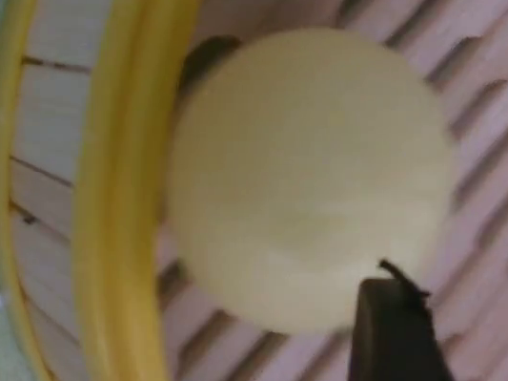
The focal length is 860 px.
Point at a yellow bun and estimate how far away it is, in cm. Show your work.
Location: (313, 159)
Opposite edges: (305, 30), (315, 331)
Apparent span = √((315 - 305)² + (331 - 30)²) = 301 px
True span ≈ 5.1 cm
Distance = focal length · true span / apparent span = 860 · 5.1 / 301 = 14.6 cm
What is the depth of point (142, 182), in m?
0.120
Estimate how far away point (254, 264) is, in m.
0.139
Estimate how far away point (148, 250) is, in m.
0.123
